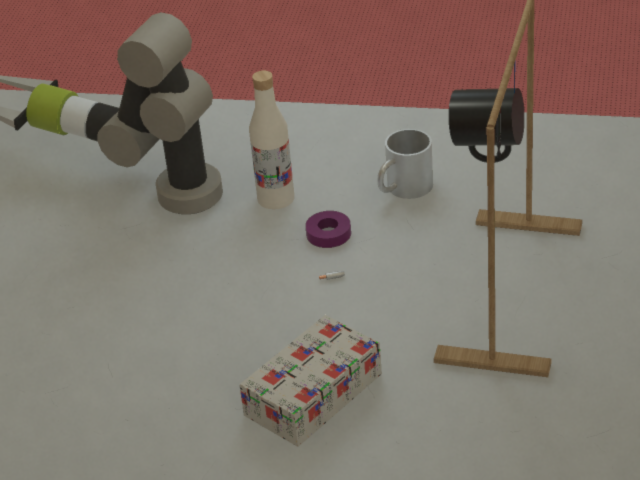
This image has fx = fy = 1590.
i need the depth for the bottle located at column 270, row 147 Estimated at 2.46 m.
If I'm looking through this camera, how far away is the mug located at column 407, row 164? 2.49 m.
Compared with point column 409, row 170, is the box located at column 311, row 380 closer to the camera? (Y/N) Y.
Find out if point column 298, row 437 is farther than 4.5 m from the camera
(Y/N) N.
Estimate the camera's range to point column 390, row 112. That's 2.72 m.
